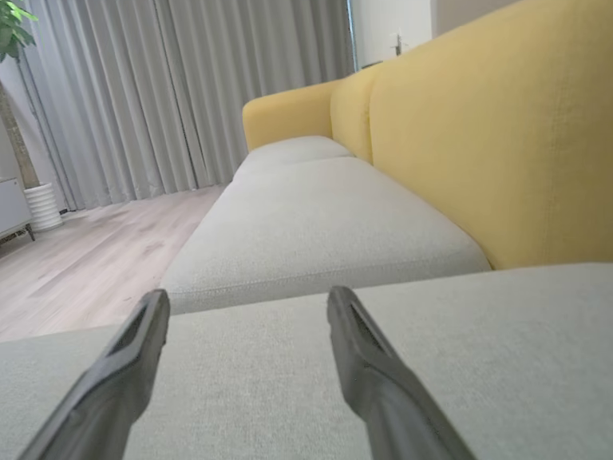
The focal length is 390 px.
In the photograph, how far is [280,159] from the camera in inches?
71.59

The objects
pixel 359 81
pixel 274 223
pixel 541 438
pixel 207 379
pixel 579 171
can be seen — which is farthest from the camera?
pixel 359 81

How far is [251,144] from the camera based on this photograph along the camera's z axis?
288.0 cm

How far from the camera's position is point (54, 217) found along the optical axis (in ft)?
9.871

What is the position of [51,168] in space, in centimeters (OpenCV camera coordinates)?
(-246.2, -61.1, 355.6)

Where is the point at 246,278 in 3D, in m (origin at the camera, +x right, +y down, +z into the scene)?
(-0.098, 0.079, 0.636)

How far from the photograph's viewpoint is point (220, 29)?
3.380 metres

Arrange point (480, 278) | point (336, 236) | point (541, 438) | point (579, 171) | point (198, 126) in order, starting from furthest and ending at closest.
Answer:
point (198, 126) > point (336, 236) > point (579, 171) > point (480, 278) > point (541, 438)

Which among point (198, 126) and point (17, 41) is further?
point (198, 126)

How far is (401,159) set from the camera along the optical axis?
1186mm

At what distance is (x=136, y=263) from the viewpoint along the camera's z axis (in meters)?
1.842

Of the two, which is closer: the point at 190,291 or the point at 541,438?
the point at 541,438

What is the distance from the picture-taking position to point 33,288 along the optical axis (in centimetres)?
171.1

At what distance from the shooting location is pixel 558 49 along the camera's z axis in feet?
1.765

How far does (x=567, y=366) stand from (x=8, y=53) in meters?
3.620

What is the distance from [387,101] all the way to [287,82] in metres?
2.417

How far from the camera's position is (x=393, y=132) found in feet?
4.144

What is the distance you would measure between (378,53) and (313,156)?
1208 millimetres

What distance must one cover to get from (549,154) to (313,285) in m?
0.352

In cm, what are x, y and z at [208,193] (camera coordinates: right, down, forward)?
(-84.5, -31.7, 337.0)

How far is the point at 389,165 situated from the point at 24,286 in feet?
5.816

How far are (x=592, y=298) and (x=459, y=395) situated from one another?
0.202m

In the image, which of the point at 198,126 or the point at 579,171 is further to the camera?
the point at 198,126
